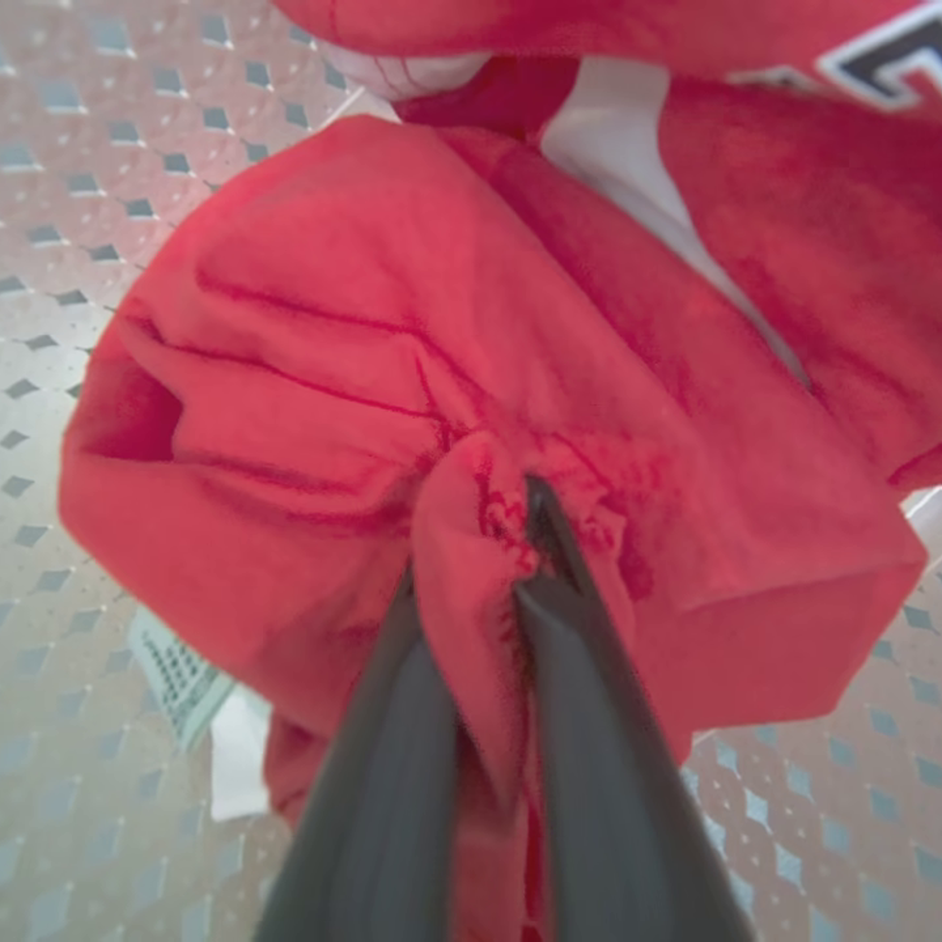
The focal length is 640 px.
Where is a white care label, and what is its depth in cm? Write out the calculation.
Position in the image: (191, 684)
Opposite edges: (131, 652), (211, 718)
Size in the image = sqrt((211 - 131)^2 + (718 - 652)^2) = 104 px
Real size: about 2.6 cm
Depth = focal length * real size / size in the image = 640 * 2.6 / 104 = 16.0 cm
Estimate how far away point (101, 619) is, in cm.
14.8
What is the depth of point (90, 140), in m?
0.110
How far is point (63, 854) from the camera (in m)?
0.114
